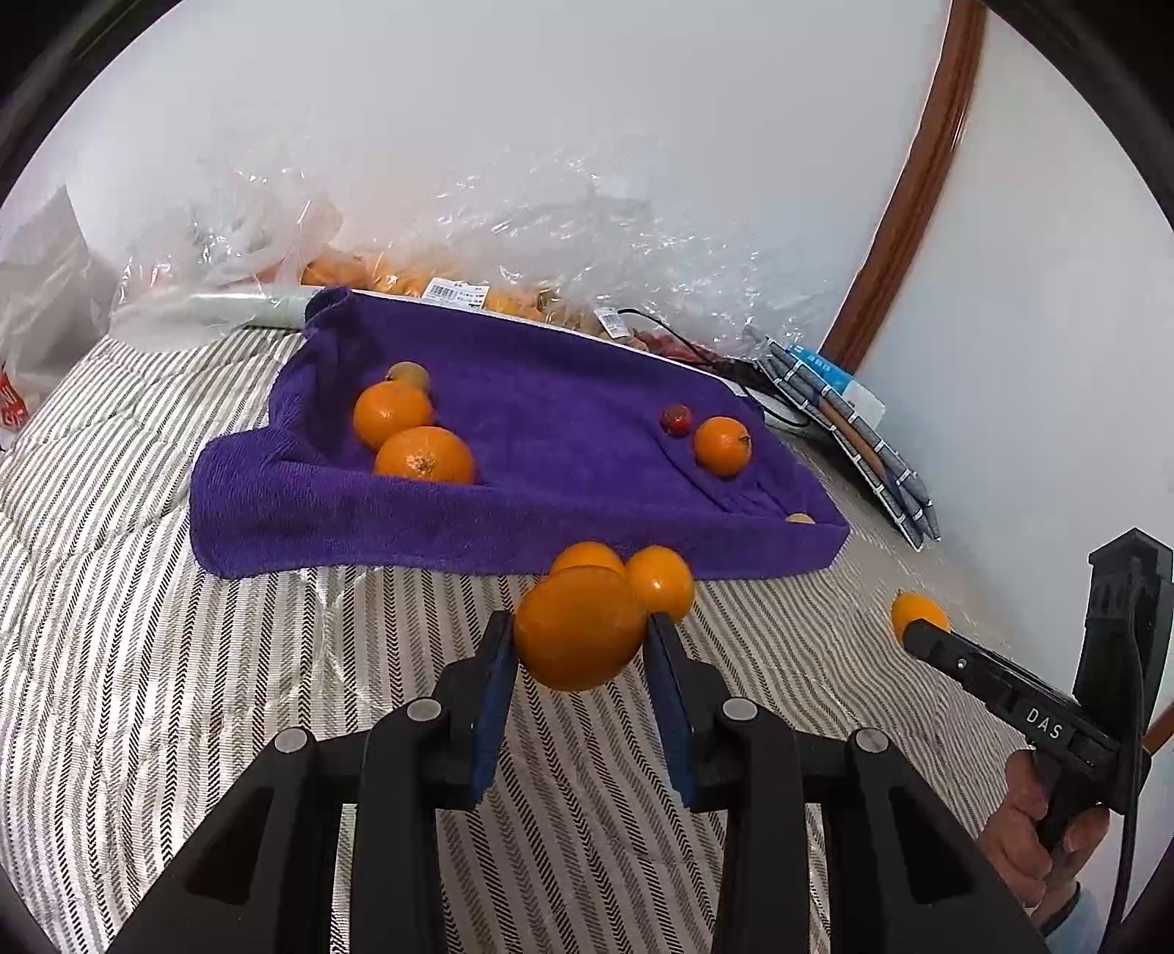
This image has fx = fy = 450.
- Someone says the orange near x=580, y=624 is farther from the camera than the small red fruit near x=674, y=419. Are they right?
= no
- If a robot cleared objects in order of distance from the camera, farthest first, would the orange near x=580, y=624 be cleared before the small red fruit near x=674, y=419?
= no
